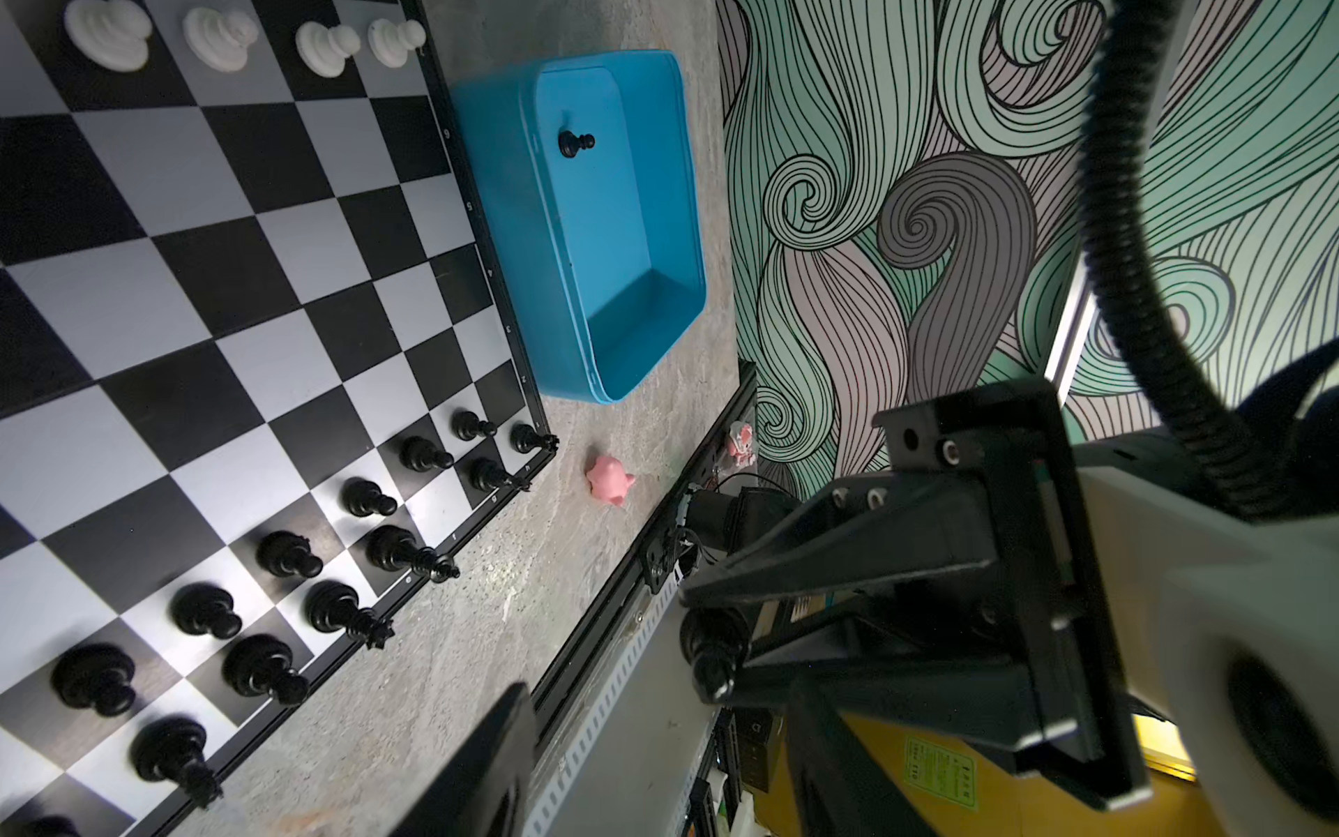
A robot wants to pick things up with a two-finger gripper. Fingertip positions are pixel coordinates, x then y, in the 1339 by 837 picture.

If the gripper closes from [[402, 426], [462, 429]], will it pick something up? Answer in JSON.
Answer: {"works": false, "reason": "misses"}

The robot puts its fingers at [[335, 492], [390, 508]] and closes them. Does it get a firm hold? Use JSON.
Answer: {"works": true}

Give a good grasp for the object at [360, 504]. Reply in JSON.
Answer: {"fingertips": [[356, 474], [372, 527]]}

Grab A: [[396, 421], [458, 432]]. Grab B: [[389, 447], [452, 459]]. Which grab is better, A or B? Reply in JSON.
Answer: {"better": "B", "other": "slips"}

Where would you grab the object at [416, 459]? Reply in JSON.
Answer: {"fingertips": [[375, 453], [462, 458]]}

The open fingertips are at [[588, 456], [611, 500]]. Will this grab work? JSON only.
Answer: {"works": true}

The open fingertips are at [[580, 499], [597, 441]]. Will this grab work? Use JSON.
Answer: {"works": false, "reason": "slips"}

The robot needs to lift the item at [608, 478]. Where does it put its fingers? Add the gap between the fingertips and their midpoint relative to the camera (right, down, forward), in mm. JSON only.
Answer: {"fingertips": [[596, 513], [609, 445]], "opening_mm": 56, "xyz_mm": [-50, 40, 412]}

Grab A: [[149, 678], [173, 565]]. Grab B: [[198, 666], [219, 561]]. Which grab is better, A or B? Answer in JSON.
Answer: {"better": "B", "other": "slips"}

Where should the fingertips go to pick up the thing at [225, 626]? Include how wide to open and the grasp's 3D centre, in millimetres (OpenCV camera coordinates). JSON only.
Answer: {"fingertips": [[188, 573], [225, 646]], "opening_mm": 31, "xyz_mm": [-162, 60, 168]}

